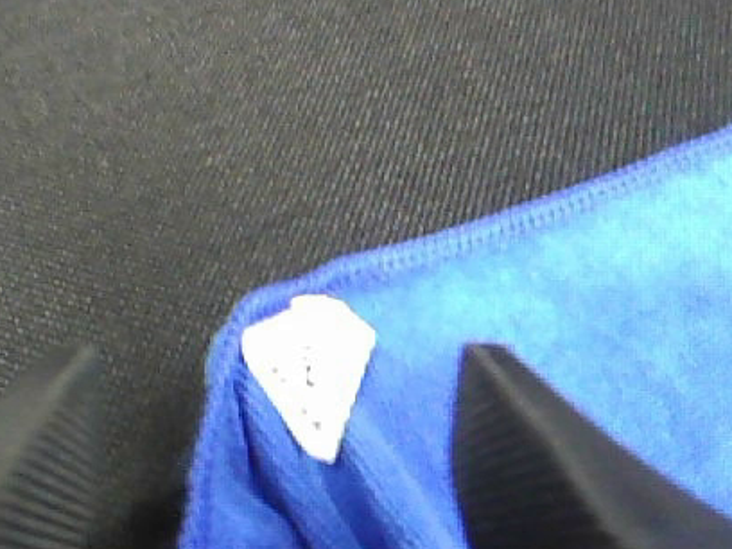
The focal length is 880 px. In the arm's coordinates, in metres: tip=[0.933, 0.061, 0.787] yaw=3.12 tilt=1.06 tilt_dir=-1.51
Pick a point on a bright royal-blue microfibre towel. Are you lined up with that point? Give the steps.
Bright royal-blue microfibre towel: at (675, 291)
Going straight down, the gripper lands at: (301, 513)
Error right in the picture ≈ 0.076 m
Error up in the picture ≈ 0.047 m
Picture right, in the arm's axes = (cos(yaw), sin(yaw)) = (cos(3.12), sin(3.12)) = (-1.000, 0.022)
Picture up, in the arm's axes = (-sin(yaw), cos(yaw)) = (-0.022, -1.000)
Move = error right × picture right + error up × picture up = 0.076 × (-1.000, 0.022) + 0.047 × (-0.022, -1.000) = (-0.077, -0.045) m
Goal = tip + move = (0.933, 0.061) + (-0.077, -0.045) = (0.856, 0.016) m
Length of the move = √((-0.077)² + (-0.045)²) = 0.089 m
Lined up (within 0.02 m)? 0.089 ≥ 0.02, so no
